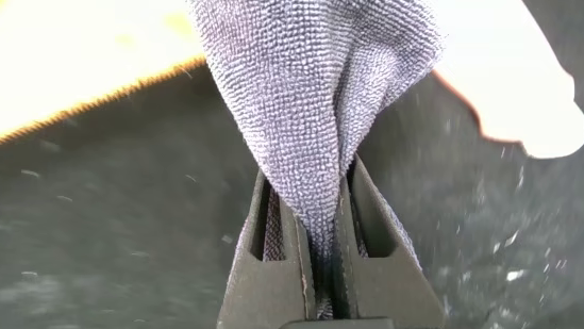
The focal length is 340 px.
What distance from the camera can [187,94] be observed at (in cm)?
19.2

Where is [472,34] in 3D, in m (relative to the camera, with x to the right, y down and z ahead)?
(0.100, -0.072, 0.192)

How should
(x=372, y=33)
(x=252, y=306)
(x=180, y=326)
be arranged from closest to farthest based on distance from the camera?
(x=252, y=306) → (x=372, y=33) → (x=180, y=326)

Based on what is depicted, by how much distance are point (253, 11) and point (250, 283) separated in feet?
0.185

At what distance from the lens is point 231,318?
62 mm

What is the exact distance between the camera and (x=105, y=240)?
0.587ft

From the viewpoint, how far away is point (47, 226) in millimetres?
176

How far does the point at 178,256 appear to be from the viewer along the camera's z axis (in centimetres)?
18.3

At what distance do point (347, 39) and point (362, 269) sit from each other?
0.179ft

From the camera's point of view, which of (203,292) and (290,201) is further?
(203,292)

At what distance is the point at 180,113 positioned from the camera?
190 millimetres

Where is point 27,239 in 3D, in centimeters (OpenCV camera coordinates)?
(-14.0, 3.9, 17.4)

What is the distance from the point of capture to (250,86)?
0.078 metres

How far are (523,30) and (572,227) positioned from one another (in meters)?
0.124

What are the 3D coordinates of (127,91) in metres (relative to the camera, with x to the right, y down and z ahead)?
(-0.092, -0.041, 0.187)

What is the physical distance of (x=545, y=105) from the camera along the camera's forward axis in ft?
0.643

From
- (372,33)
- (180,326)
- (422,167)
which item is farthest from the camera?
(422,167)

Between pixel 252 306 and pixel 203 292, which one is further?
pixel 203 292

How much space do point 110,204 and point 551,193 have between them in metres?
0.261

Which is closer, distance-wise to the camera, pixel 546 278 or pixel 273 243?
pixel 273 243

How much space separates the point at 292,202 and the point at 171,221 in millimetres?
123

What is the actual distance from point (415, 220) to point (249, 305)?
16.1 cm

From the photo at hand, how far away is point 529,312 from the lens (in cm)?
20.9
